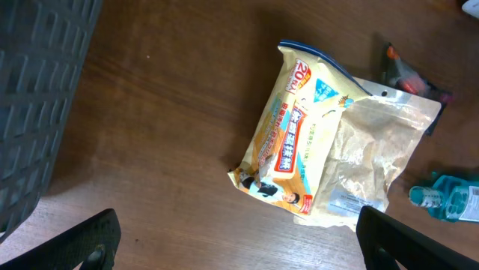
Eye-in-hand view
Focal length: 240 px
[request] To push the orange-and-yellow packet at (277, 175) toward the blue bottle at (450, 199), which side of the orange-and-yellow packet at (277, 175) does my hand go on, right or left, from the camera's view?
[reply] Left
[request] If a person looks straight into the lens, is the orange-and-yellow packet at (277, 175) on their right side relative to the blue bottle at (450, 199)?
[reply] Yes
